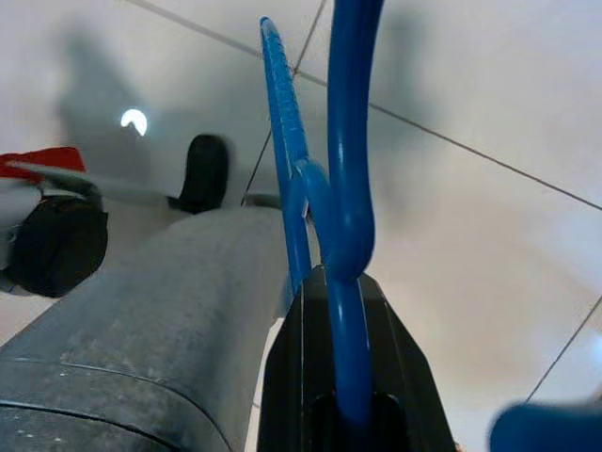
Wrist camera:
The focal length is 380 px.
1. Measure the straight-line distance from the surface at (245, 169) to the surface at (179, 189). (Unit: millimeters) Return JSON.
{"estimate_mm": 120}
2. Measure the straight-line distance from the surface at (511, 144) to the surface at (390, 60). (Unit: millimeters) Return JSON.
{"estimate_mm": 218}
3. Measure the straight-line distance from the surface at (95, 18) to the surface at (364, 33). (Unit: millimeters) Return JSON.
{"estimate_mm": 675}
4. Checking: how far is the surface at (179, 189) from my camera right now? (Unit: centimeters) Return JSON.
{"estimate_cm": 62.8}
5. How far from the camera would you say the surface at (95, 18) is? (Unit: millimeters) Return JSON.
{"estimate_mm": 579}
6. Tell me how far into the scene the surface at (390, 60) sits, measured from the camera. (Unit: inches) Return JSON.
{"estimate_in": 21.6}
